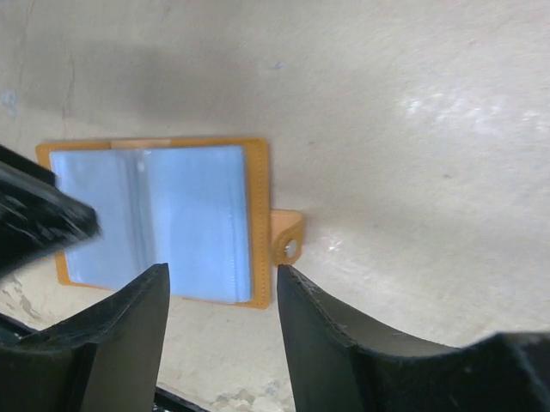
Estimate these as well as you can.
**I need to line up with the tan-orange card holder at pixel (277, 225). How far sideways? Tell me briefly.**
I'd say 3.1cm to the right.

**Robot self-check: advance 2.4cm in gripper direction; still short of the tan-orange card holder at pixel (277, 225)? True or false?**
True

